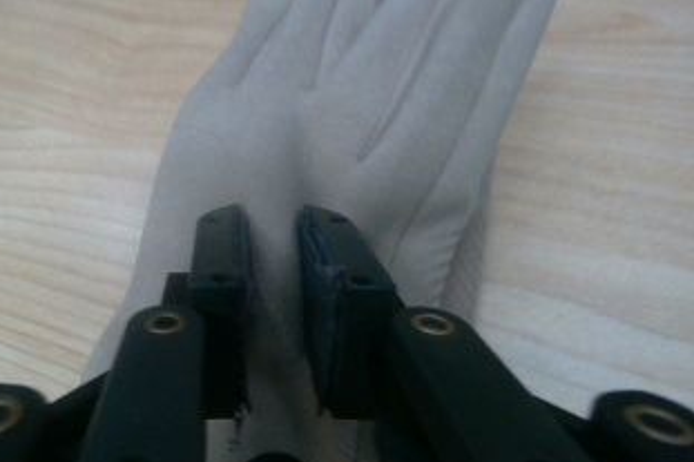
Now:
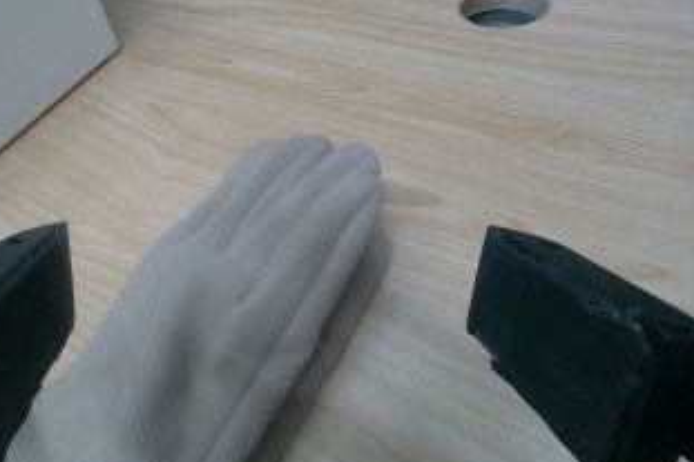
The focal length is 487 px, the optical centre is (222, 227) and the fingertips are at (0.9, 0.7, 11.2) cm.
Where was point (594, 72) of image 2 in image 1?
out of view
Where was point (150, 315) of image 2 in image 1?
[231, 195]
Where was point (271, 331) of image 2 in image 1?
[413, 195]
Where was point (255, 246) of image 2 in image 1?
[370, 68]
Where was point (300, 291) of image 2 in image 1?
[452, 128]
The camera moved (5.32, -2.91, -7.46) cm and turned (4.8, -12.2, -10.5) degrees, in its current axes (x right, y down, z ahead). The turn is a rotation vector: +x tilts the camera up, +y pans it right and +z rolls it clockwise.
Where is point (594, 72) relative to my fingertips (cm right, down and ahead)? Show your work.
In image 1: out of view, so can't triangulate
Depth by eye ~ 25.1 cm
Right of the camera ~ 19.4 cm
Down from the camera ~ -8.1 cm
From the fingertips = (right, down, depth) - fingertips = (19.4, -8.1, 25.1) - (0.9, 0.7, 11.2) = (18.5, -8.8, 13.9) cm
Is that point where the fingertips would close? no
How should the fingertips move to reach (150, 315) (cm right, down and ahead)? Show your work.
In image 1: (231, 195)
Lens distortion: small
Corrected for the turn = (231, 195) rotated by (-4.8, 12.2, 10.5) degrees = (338, 247)
Shift in x = 338 - 150 = 188 px
Pixels from centre = 338 - 222 = 116 px
Depth = (focal length * move right - pixels from centre * move ahead) / shift = (487 * 5.32 - 116 * (-7.46)) / 188 = (2590.84 - (-865.36)) / 188 = 3456.2 / 188 = 18.4 cm
Right of the camera = (x - centre x) * depth / focal length = (150 - 222) * 18.4 / 487 = -2.7 cm
Down from the camera = (y - centre y) * depth / focal length = (315 - 227) * 18.4 / 487 = 3.3 cm
From the fingertips = (right, down, depth) - fingertips = (-2.7, 3.3, 18.4) - (0.9, 0.7, 11.2) = (-3.6, 2.6, 7.2) cm
Is that point where the fingertips would close? no
